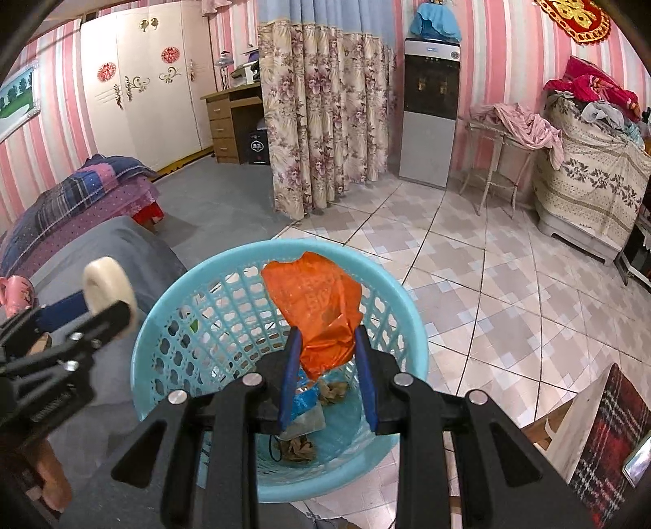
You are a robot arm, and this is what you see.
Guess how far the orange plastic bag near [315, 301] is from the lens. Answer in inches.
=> 5.6
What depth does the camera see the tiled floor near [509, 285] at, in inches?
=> 33.6
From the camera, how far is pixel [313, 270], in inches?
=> 6.5
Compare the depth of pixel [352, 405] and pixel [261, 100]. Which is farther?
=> pixel [261, 100]
